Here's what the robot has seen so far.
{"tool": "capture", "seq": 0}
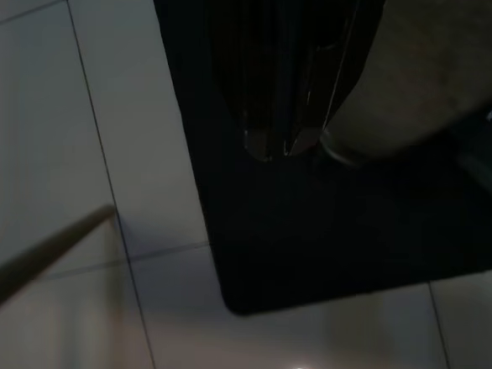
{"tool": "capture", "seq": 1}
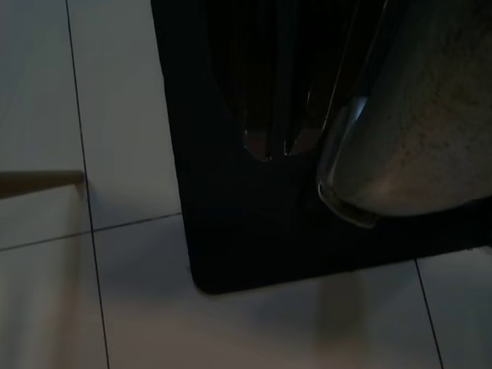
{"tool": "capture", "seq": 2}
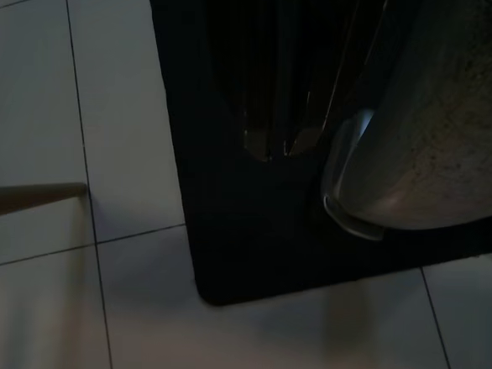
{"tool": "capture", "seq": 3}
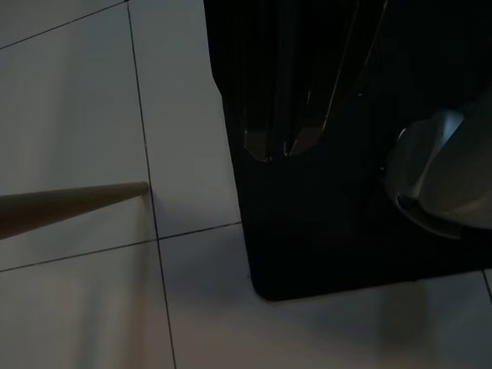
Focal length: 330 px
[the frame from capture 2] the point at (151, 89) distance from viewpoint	62.4 centimeters
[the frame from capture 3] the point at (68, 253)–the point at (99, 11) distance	54.2 centimeters
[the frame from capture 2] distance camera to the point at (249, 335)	53.5 centimeters
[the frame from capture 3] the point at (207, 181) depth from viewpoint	62.5 centimeters
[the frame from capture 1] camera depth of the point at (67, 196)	60.8 centimeters
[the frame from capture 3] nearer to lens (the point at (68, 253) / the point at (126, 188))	the point at (126, 188)
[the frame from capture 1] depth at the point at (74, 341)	57.3 centimeters
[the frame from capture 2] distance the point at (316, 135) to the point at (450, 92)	5.3 centimeters
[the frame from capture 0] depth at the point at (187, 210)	62.6 centimeters
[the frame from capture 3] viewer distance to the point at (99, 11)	76.0 centimeters
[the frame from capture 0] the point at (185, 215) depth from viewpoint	62.7 centimeters
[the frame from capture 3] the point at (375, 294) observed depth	53.3 centimeters
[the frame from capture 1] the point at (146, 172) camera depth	59.7 centimeters
